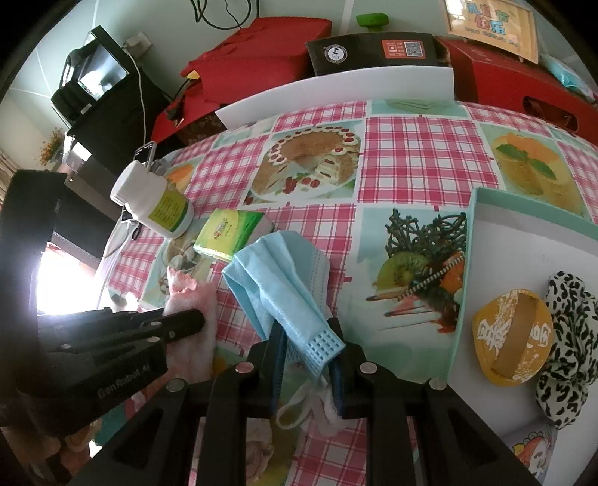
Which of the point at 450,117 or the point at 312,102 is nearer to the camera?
the point at 450,117

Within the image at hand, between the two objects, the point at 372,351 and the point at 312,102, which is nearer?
the point at 372,351

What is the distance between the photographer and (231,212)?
19.2cm

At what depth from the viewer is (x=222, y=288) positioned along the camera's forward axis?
0.188 m

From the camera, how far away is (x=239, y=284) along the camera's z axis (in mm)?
139

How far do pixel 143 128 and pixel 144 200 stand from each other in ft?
1.659

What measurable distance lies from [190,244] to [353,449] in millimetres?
248

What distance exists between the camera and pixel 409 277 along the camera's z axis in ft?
0.438

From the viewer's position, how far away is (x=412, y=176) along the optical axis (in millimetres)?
163

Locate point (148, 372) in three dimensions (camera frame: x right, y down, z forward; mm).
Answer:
(-69, 49, 77)

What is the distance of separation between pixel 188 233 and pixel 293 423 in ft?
0.761

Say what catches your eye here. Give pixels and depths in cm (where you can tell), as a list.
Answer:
- folded blue face mask (277, 284): 11.3 cm
- leopard-print scrunchie (564, 344)
- mint-edged white tray (523, 239)

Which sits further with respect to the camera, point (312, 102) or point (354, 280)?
point (312, 102)

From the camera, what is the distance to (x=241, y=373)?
7.3cm

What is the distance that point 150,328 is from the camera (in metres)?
0.111

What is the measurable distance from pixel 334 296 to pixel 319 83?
12.01 inches

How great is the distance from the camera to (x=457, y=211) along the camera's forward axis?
0.136m

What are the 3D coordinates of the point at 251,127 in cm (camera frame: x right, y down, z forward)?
(-7.8, -20.4, 29.5)
